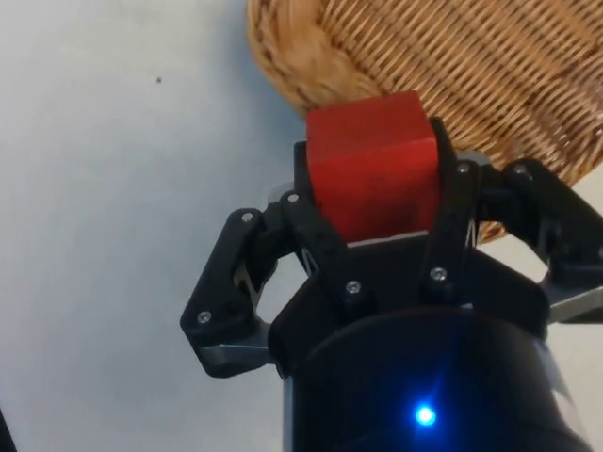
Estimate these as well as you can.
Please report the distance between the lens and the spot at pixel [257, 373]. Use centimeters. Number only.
46.1
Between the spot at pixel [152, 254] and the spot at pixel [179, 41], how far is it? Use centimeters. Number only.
14.9
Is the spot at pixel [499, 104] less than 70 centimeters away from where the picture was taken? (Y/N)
Y
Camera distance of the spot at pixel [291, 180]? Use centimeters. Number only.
38.4
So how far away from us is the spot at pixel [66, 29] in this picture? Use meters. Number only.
0.340
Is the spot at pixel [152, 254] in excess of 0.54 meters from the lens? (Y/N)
N
